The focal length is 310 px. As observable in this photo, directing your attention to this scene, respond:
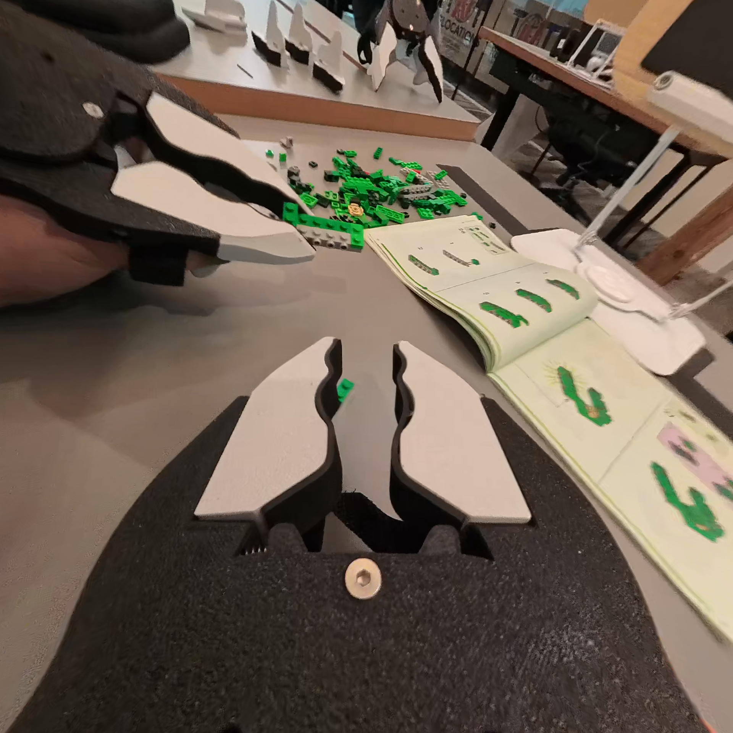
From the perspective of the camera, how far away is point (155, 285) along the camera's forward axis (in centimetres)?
20.8

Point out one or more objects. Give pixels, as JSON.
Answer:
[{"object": "small green brick", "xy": [344, 389]}]

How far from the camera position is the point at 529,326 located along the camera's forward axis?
0.835 ft

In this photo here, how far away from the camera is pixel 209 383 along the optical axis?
0.179 meters

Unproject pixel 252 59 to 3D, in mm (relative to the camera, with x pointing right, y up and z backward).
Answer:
(-163, 438, -439)

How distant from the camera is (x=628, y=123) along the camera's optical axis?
4.022ft

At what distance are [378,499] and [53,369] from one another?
0.185 meters

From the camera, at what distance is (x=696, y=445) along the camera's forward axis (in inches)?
10.26

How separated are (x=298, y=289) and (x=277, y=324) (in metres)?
0.042

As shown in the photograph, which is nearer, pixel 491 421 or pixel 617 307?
pixel 491 421

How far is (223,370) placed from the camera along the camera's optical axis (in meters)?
0.186

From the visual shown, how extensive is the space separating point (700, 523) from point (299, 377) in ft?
0.982

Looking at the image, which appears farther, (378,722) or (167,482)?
(167,482)

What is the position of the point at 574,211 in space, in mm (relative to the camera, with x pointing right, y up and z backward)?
(1435, 1071, -2123)

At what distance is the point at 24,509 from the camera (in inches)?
4.99

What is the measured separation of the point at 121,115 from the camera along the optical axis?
0.441ft

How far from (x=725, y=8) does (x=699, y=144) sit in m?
1.292

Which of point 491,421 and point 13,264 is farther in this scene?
point 13,264
